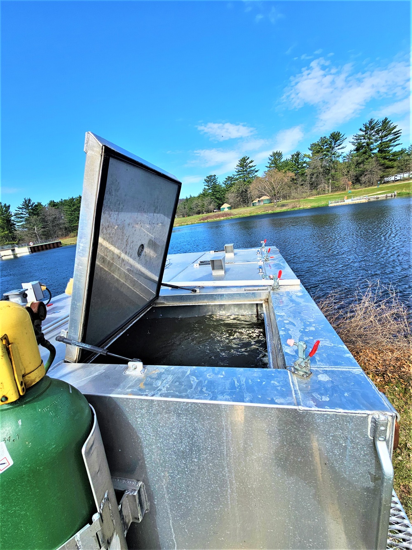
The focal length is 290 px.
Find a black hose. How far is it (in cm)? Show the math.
Pixel: (50, 352)
Edge pixels: (47, 340), (47, 371)
Size in pixels = 371 - 340 = 31 px
True size ≈ 9.4 cm
Distance from the camera = focal length * true size / size in pixels = 290 * 9.4 / 31 = 87.9 cm
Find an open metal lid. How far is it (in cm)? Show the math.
Pixel: (118, 242)
Edge pixels: (83, 359), (133, 155)
Size in pixels = sqrt((133 - 83)^2 + (359 - 155)^2) = 210 px
True size ≈ 87.8 cm
Distance from the camera = focal length * true size / size in pixels = 290 * 87.8 / 210 = 121.2 cm
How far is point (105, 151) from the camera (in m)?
0.95
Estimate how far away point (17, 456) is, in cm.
67.0
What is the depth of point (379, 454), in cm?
70.5
